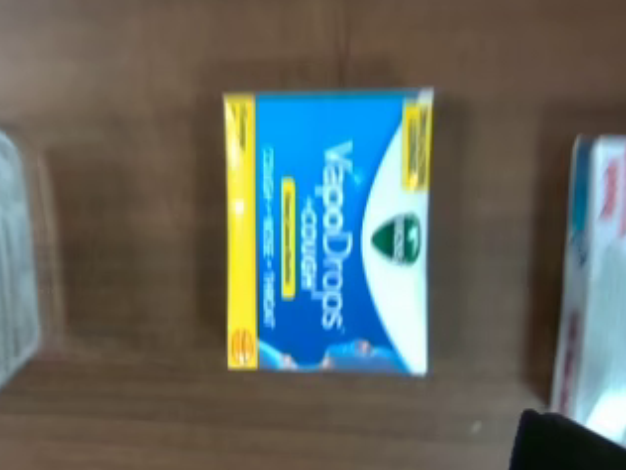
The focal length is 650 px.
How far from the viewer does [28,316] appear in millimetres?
272

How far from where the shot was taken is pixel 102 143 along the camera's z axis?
0.904 ft

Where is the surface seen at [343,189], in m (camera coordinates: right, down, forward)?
(0.011, -0.018, 0.252)

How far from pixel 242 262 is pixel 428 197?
8.6cm

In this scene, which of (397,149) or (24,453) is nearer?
(397,149)

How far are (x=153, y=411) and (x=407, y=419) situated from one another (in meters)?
0.115

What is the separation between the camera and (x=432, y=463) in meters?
0.302

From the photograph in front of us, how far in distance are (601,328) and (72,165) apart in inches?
8.98

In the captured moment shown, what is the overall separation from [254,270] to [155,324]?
0.063 meters

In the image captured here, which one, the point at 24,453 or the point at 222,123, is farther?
the point at 24,453

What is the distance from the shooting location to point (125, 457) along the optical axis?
299 millimetres

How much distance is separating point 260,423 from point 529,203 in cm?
15.2

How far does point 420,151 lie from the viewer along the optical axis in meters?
0.252

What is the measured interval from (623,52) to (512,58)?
4.4 centimetres

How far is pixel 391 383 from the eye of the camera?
0.296 metres

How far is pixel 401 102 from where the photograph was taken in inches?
9.81

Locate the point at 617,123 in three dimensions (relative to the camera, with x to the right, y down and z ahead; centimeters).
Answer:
(12.3, -4.6, 28.1)

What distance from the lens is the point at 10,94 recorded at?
27.1 centimetres

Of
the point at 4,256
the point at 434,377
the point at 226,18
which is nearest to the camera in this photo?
the point at 4,256

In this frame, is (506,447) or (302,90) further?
(506,447)

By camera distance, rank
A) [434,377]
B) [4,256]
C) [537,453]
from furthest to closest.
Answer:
[434,377], [4,256], [537,453]

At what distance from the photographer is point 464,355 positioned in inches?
11.61

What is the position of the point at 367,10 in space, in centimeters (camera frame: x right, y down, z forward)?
(2.2, -9.4, 27.0)
